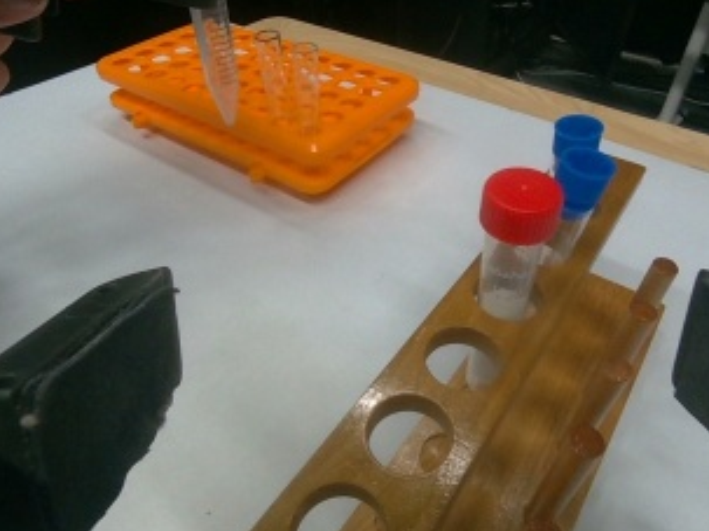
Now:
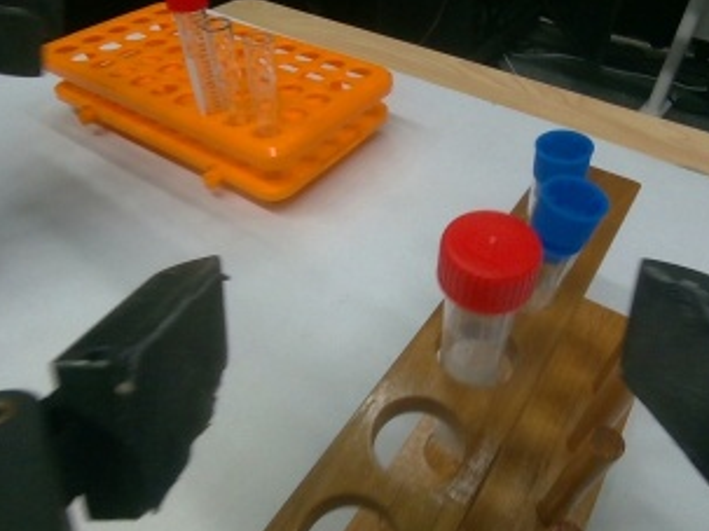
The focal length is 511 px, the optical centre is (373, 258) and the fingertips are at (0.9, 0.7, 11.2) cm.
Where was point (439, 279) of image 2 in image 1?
[481, 220]
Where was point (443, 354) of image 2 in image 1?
[480, 295]
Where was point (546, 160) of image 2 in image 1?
[563, 138]
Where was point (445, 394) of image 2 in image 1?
[482, 325]
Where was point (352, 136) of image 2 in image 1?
[382, 138]
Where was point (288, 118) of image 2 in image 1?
[325, 120]
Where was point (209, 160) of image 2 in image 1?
[253, 158]
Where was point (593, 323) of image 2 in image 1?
[605, 297]
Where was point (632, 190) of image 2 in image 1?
[638, 171]
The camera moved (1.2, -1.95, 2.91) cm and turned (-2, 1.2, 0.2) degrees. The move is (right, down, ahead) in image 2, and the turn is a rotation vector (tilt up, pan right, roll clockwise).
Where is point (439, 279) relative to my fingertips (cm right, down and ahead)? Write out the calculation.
Same point in image 1: (481, 220)
Lens distortion: small
Without the rotation = (481, 220) rotated by (2, -1.2, -0.2) degrees = (470, 202)
Disparity in y = 202 - 279 = -77 px
Pixels from centre = 202 - 258 = -56 px
Depth = (focal length * move down - pixels from centre * move ahead) / disparity = (511 * (-1.95) - (-56) * 2.91) / (-77) = (-996.45 - (-162.96)) / (-77) = -833.49 / (-77) = 10.8 cm
Right of the camera = (x - centre x) * depth / focal length = (439 - 373) * 10.8 / 511 = 1.4 cm
Down from the camera = (y - centre y) * depth / focal length = (279 - 258) * 10.8 / 511 = 0.4 cm
From the fingertips = (right, down, depth) - fingertips = (1.4, 0.4, 10.8) - (0.9, 0.7, 11.2) = (0.5, -0.3, -0.4) cm
Between the fingers? yes
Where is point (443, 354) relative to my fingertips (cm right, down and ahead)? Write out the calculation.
Same point in image 1: (480, 295)
Lens distortion: small
Without the rotation = (480, 295) rotated by (2, -1.2, -0.2) degrees = (469, 277)
Disparity in y = 277 - 354 = -77 px
Pixels from centre = 277 - 258 = 19 px
Depth = (focal length * move down - pixels from centre * move ahead) / disparity = (511 * (-1.95) - 19 * 2.91) / (-77) = (-996.45 - 55.29) / (-77) = -1051.74 / (-77) = 13.7 cm
Right of the camera = (x - centre x) * depth / focal length = (443 - 373) * 13.7 / 511 = 1.9 cm
Down from the camera = (y - centre y) * depth / focal length = (354 - 258) * 13.7 / 511 = 2.6 cm
From the fingertips = (right, down, depth) - fingertips = (1.9, 2.6, 13.7) - (0.9, 0.7, 11.2) = (1.0, 1.9, 2.5) cm
Between the fingers? no
